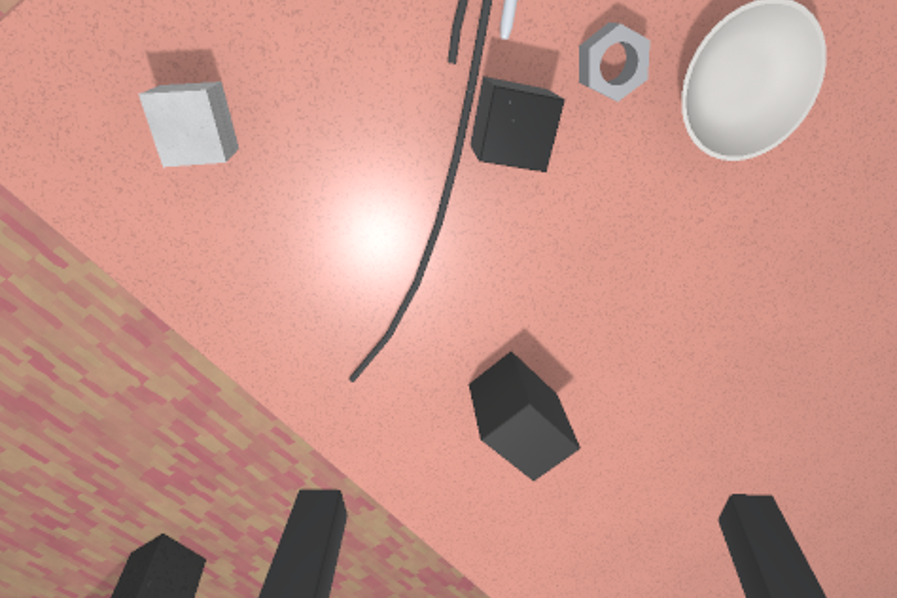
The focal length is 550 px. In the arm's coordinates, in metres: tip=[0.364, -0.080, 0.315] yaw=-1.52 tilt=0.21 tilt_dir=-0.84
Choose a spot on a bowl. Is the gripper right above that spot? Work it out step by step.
Bowl: at (754, 78)
Where the gripper would land: (430, 152)
Offset right in the image: about 0.223 m
Offset up in the image: about 0.042 m
Image right, in the arm's axes = (cos(yaw), sin(yaw)) = (cos(-1.52), sin(-1.52)) = (0.051, -0.999)
Image up, in the arm's axes = (-sin(yaw), cos(yaw)) = (0.999, 0.051)
Move = offset right * image right + offset up * image up = 0.223 * (0.051, -0.999) + 0.042 * (0.999, 0.051) = (0.053, -0.221) m
New position = tip + move = (0.364, -0.080) + (0.053, -0.221) = (0.417, -0.301) m
Distance to move = sqrt(0.053^2 + (-0.221)^2) = 0.227 m
Lined up (within 0.02 m)? 0.227 >= 0.02, so no
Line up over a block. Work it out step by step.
Block: at (515, 123)
Where the gripper would land: (430, 152)
Offset right in the image: about 0.049 m
Offset up in the image: about 0.026 m
Image right, in the arm's axes = (cos(yaw), sin(yaw)) = (cos(-1.52), sin(-1.52)) = (0.051, -0.999)
Image up, in the arm's axes = (-sin(yaw), cos(yaw)) = (0.999, 0.051)
Move = offset right * image right + offset up * image up = 0.049 * (0.051, -0.999) + 0.026 * (0.999, 0.051) = (0.028, -0.048) m
New position = tip + move = (0.364, -0.080) + (0.028, -0.048) = (0.392, -0.128) m
Distance to move = sqrt(0.028^2 + (-0.048)^2) = 0.056 m
Lined up before moving (within 0.02 m)? 0.056 >= 0.02, so no
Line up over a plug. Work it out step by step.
Plug: at (510, 8)
Where the gripper would land: (430, 152)
Offset right in the image: about 0.051 m
Offset up in the image: about 0.085 m
Image right, in the arm's axes = (cos(yaw), sin(yaw)) = (cos(-1.52), sin(-1.52)) = (0.051, -0.999)
Image up, in the arm's axes = (-sin(yaw), cos(yaw)) = (0.999, 0.051)
Move = offset right * image right + offset up * image up = 0.051 * (0.051, -0.999) + 0.085 * (0.999, 0.051) = (0.088, -0.047) m
New position = tip + move = (0.364, -0.080) + (0.088, -0.047) = (0.452, -0.127) m
Distance to move = sqrt(0.088^2 + (-0.047)^2) = 0.100 m
Lined up before moving (within 0.02 m)? 0.100 >= 0.02, so no
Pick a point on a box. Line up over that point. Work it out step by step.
Box: at (521, 417)
Where the gripper would land: (430, 152)
Offset right in the image: about 0.055 m
Offset up in the image: about -0.180 m
Image right, in the arm's axes = (cos(yaw), sin(yaw)) = (cos(-1.52), sin(-1.52)) = (0.051, -0.999)
Image up, in the arm's axes = (-sin(yaw), cos(yaw)) = (0.999, 0.051)
Move = offset right * image right + offset up * image up = 0.055 * (0.051, -0.999) + (-0.180) * (0.999, 0.051) = (-0.177, -0.064) m
New position = tip + move = (0.364, -0.080) + (-0.177, -0.064) = (0.187, -0.144) m
Distance to move = sqrt((-0.177)^2 + (-0.064)^2) = 0.188 m
Lined up before moving (within 0.02 m)? 0.188 >= 0.02, so no
